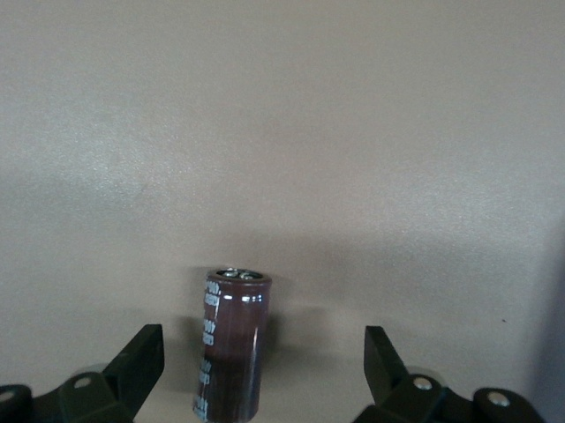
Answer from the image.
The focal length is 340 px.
the dark brown electrolytic capacitor at column 235, row 344 camera depth:
14 centimeters
the point at column 354, row 185 depth value:
17 centimeters
sensor-to-point at column 274, row 326 distance:
17 centimeters
range the dark brown electrolytic capacitor at column 235, row 344 to the point at column 478, row 107:
17 centimeters
viewer distance to the point at column 205, row 244:
17 centimeters
